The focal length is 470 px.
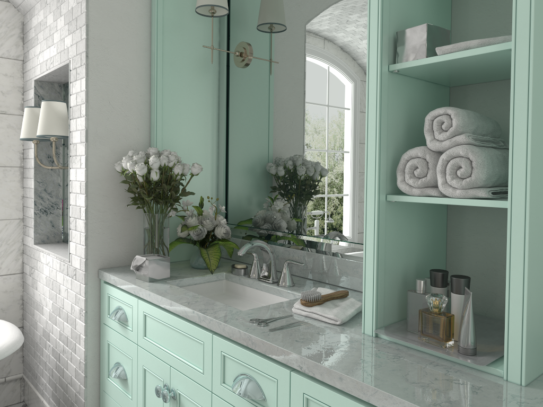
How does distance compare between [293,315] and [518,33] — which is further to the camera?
[293,315]

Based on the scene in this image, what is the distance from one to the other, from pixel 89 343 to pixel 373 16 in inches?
82.5

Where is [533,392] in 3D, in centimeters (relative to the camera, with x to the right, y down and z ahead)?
(63, 50, 113)

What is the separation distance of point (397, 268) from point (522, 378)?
0.49m

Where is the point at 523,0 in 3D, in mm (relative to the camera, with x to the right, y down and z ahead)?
(619, -449, 1153)

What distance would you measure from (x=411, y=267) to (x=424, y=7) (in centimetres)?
91

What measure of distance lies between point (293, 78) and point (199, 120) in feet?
2.25

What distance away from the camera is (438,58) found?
1.37 meters

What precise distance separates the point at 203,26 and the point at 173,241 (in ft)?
4.19

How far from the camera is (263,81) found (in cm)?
257

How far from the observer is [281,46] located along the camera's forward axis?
8.07 feet

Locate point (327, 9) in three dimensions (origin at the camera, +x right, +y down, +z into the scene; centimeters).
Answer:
(27, -82, 222)

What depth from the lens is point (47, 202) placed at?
3.17 m

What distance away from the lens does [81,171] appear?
8.04ft

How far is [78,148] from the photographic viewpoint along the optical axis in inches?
97.6

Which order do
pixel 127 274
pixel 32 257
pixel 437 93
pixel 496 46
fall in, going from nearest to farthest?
pixel 496 46, pixel 437 93, pixel 127 274, pixel 32 257

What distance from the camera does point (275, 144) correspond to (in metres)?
2.50

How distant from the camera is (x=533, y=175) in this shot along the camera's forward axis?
116 cm

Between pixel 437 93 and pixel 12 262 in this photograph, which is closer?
pixel 437 93

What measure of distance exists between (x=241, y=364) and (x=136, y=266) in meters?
0.90

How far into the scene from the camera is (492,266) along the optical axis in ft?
5.41

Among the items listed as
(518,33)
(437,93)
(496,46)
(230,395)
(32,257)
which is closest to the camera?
(518,33)

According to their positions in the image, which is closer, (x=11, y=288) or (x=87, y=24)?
(x=87, y=24)
